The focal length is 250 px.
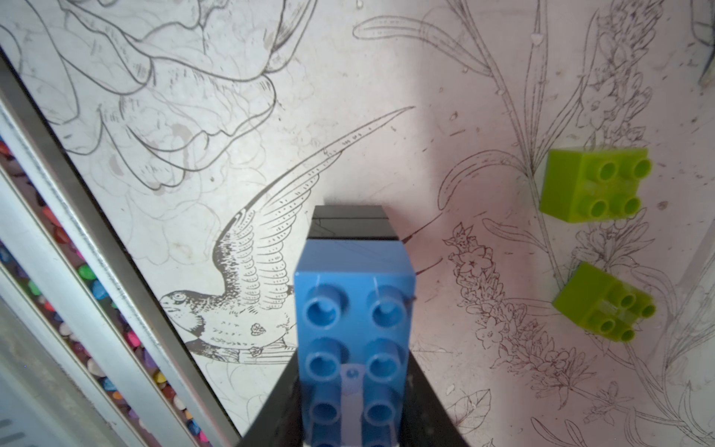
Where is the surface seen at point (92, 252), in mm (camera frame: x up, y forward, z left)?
(-16, 125, 129)

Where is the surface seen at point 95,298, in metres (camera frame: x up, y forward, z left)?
(-0.040, 0.133, 0.136)

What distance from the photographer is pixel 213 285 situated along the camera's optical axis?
0.137 meters

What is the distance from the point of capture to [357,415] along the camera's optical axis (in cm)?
7.4

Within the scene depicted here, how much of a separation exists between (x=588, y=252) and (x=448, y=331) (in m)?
0.094

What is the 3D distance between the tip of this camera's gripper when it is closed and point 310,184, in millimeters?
76

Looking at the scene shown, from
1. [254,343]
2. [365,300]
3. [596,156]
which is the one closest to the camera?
[365,300]

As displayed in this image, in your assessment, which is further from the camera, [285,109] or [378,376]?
[285,109]

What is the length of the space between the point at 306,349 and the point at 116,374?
15.5cm

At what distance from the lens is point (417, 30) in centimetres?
10.9

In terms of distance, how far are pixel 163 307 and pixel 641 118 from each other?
268 mm

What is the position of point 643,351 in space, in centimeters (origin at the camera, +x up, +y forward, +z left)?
(-8.8, 17.7, -20.6)

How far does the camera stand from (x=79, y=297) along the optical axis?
0.131 meters

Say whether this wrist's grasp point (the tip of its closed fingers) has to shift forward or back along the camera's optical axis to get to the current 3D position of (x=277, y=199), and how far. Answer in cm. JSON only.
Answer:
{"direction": "forward", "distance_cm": 3.1}

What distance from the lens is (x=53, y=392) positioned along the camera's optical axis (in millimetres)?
144

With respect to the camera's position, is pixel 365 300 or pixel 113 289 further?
pixel 113 289

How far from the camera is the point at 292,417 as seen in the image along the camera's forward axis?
0.209 ft

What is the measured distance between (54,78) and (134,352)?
0.135 m

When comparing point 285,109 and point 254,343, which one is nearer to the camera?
point 285,109

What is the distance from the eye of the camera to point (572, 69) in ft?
0.388

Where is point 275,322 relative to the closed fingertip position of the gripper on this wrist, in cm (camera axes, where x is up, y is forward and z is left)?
(-0.6, 5.2, 4.5)

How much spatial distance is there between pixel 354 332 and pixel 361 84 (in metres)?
0.096

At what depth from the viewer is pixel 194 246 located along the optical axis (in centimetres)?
13.0

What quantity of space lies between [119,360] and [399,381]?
0.548ft

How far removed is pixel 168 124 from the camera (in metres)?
0.112

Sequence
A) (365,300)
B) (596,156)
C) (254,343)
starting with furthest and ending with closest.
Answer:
(254,343) → (596,156) → (365,300)

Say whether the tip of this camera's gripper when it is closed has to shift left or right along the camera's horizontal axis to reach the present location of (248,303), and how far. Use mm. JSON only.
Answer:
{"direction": "left", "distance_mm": 59}
